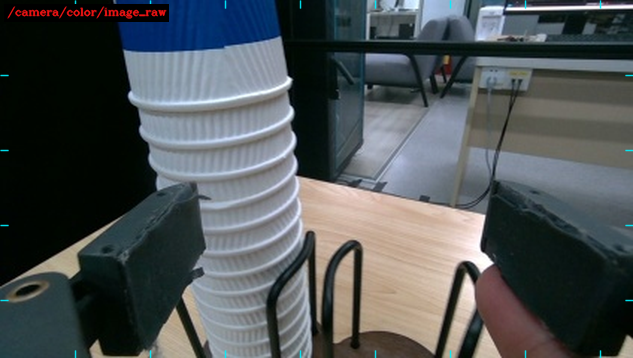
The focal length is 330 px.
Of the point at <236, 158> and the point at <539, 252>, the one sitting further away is the point at <236, 158>.
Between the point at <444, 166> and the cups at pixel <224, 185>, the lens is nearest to the cups at pixel <224, 185>.
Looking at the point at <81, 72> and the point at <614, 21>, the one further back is the point at <614, 21>.
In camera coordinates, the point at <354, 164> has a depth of 208.8 cm.
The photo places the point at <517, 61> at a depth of 122.3 cm.
